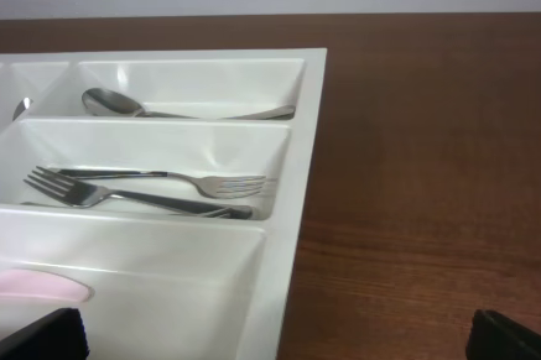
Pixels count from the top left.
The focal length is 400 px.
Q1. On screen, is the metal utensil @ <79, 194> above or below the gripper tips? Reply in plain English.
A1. In the image, the metal utensil @ <79, 194> is above the gripper tips.

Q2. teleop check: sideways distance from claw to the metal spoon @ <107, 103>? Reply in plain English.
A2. Around 16.9 cm to the left.

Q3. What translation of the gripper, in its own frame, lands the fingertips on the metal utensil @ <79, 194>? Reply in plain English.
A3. Go 16.3 cm to the left, 7.8 cm down and 22.7 cm forward.

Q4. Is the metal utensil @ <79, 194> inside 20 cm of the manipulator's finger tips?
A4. no

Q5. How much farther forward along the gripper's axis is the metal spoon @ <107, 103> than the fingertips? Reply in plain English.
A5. Estimated 32.6 cm.

